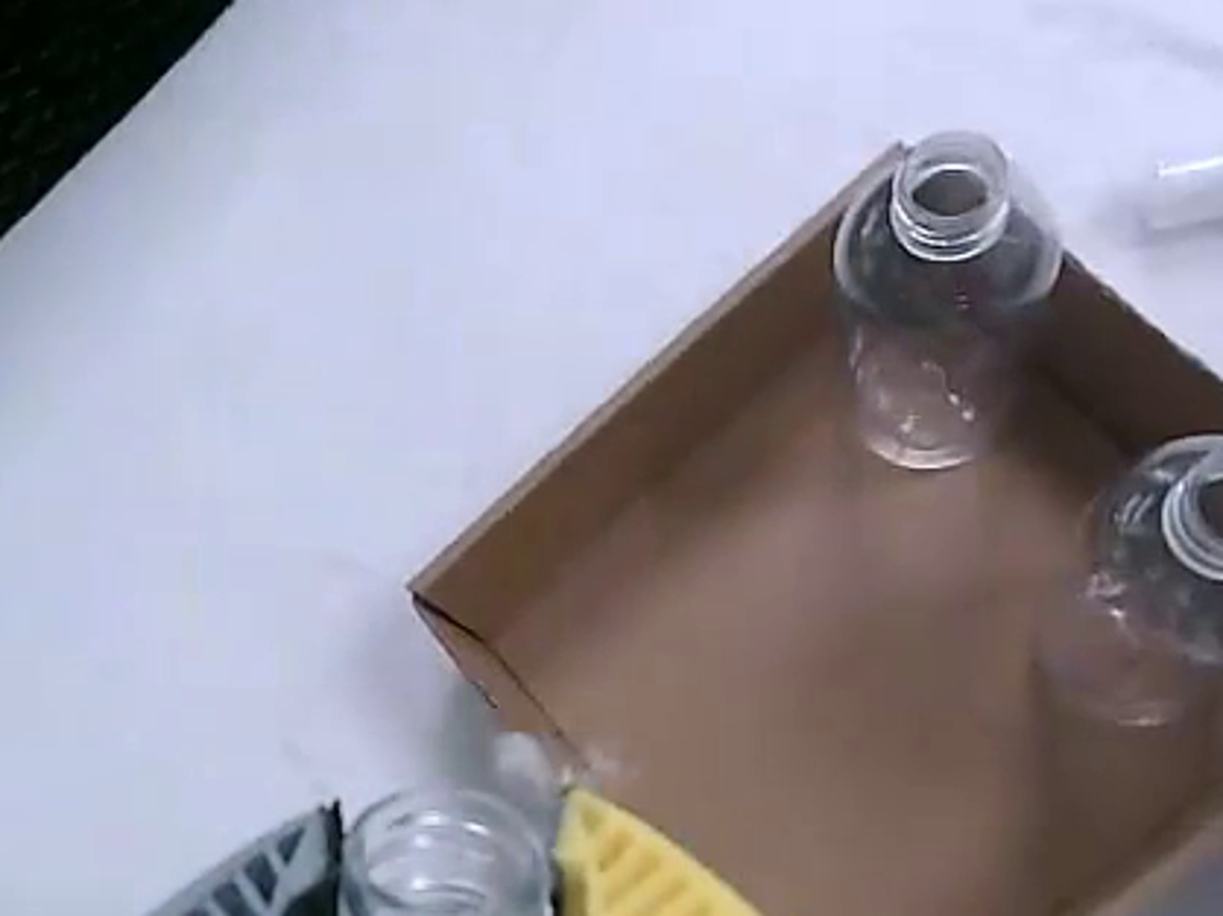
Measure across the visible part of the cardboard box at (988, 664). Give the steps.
Real size ≈ 15.1 cm
Opposite edges: (685, 331), (1180, 874)
Size in pixels = √((1180 − 685)² + (874 − 331)²) = 735 px
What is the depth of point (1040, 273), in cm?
26.3
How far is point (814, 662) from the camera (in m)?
0.326
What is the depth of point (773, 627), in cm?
33.1
